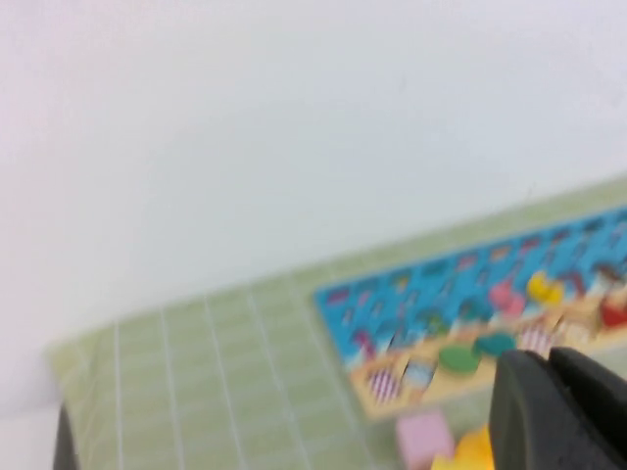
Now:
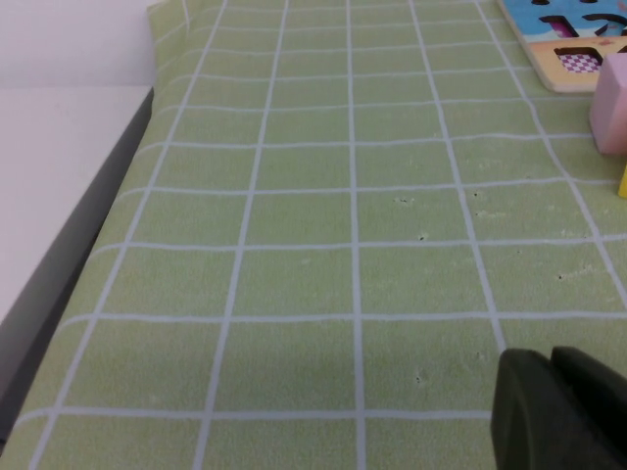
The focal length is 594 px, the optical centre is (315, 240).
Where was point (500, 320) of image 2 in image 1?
out of view
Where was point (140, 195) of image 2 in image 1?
out of view
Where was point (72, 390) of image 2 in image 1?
out of view
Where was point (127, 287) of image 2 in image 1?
out of view
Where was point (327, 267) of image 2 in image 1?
out of view
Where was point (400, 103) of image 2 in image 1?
[271, 459]
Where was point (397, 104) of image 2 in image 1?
[269, 460]
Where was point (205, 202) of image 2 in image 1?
out of view
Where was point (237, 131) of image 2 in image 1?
out of view
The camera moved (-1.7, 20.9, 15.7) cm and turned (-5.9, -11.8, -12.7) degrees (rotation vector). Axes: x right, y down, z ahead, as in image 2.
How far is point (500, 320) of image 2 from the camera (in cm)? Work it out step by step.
Same point in image 1: out of view, so can't triangulate
Depth: about 22.3 cm
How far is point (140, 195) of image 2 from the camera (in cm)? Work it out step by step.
Same point in image 1: out of view, so can't triangulate
Depth: about 29.3 cm
